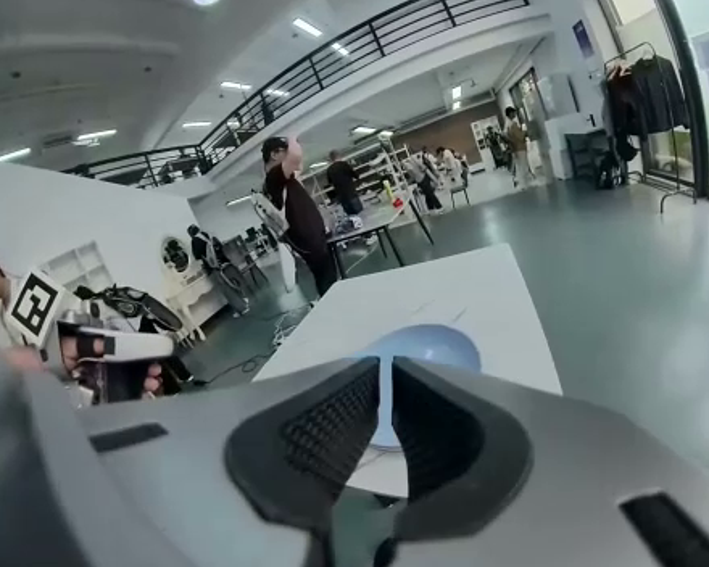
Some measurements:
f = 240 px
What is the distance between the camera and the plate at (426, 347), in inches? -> 19.0 in
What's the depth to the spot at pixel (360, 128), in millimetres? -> 4912 mm
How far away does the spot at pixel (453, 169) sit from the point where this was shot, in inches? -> 172.8 in
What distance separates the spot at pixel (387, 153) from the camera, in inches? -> 151.8 in
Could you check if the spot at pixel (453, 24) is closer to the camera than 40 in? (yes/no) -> no
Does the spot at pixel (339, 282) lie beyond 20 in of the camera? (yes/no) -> yes
